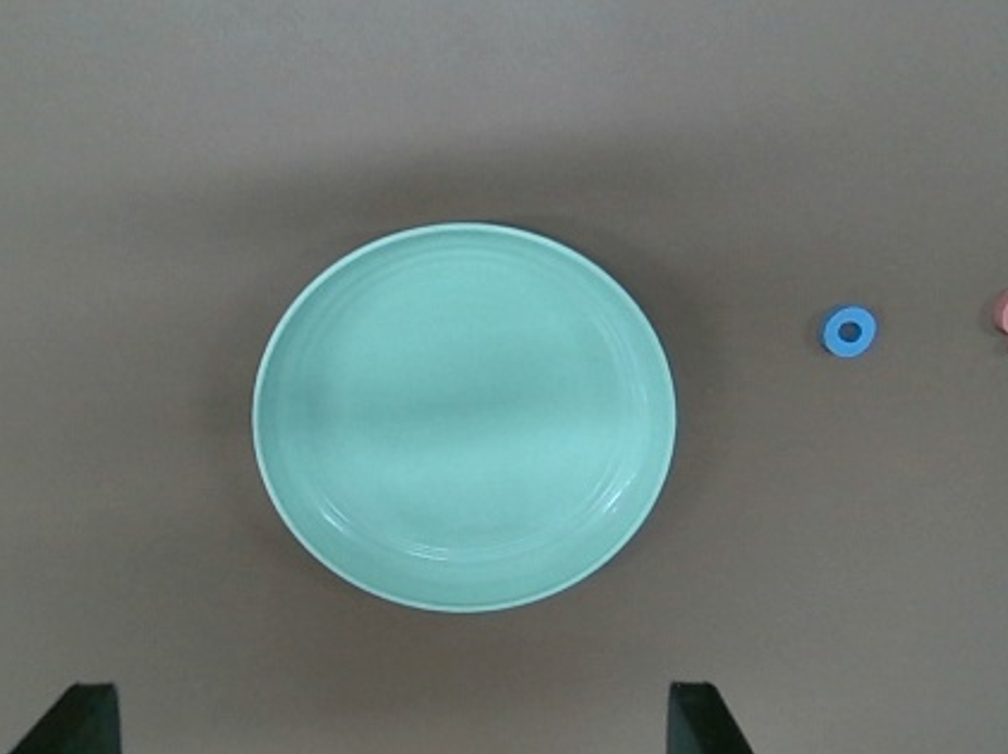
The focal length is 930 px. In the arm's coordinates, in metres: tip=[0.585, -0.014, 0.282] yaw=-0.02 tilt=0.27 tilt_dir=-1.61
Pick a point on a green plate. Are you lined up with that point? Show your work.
Green plate: pixel (463, 417)
Going straight down, the gripper lands at: (432, 270)
Error right in the picture ≈ 0.012 m
Error up in the picture ≈ -0.075 m
Picture right, in the arm's axes = (cos(yaw), sin(yaw)) = (cos(-0.02), sin(-0.02)) = (1.000, -0.020)
Picture up, in the arm's axes = (-sin(yaw), cos(yaw)) = (0.020, 1.000)
Move = error right × picture right + error up × picture up = 0.012 × (1.000, -0.020) + (-0.075) × (0.020, 1.000) = (0.011, -0.075) m
Goal = tip + move = (0.585, -0.014) + (0.011, -0.075) = (0.596, -0.089) m
Length of the move = √(0.011² + (-0.075)²) = 0.076 m
Lined up (within 0.02 m)? 0.076 ≥ 0.02, so no
